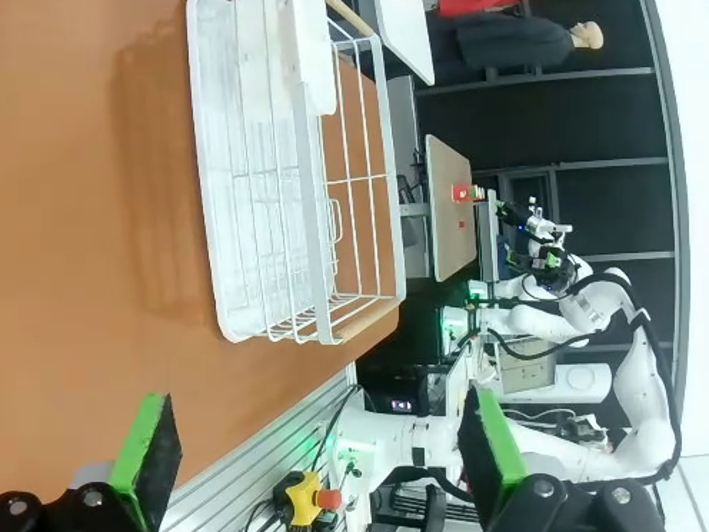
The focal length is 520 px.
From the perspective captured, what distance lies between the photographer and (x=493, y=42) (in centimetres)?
289.8

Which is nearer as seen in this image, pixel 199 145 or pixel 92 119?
pixel 92 119

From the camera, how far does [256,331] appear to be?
0.639 metres

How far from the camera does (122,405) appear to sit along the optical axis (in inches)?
16.72

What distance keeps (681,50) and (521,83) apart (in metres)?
1.610

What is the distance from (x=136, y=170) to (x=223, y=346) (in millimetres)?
229

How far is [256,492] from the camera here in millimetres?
787

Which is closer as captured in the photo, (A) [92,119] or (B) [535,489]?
(B) [535,489]

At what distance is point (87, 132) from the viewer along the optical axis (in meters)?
0.403

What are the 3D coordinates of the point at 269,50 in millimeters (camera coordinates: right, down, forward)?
(-90, -235, 526)

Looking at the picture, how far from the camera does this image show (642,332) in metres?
1.043

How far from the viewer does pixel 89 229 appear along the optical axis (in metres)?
0.403

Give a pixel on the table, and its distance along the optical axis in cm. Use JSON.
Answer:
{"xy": [0, 196], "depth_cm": 31.9}

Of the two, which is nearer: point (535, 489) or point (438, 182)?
point (535, 489)

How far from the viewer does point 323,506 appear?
0.846 m

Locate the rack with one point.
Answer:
(286, 153)

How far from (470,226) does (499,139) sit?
2.376m

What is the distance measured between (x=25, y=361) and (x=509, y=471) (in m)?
0.358

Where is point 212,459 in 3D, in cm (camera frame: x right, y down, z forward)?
(-15.8, 22.1, 54.5)
